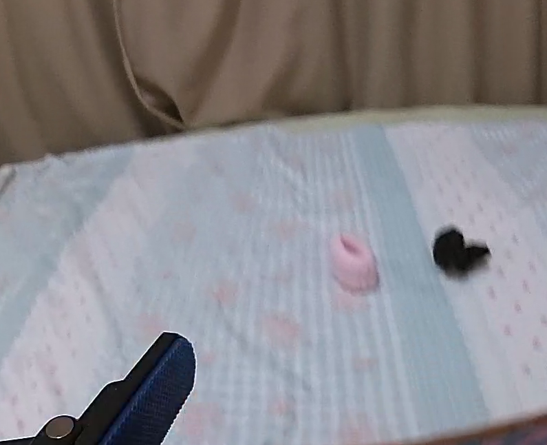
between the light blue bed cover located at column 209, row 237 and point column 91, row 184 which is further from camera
point column 91, row 184
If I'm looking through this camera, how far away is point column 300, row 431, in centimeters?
35.7 cm
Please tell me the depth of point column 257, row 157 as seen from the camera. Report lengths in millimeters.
830 mm
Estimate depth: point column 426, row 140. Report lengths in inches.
31.6 in
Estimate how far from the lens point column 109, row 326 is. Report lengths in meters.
0.509 m
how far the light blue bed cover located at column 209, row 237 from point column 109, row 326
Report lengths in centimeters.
20.7 cm
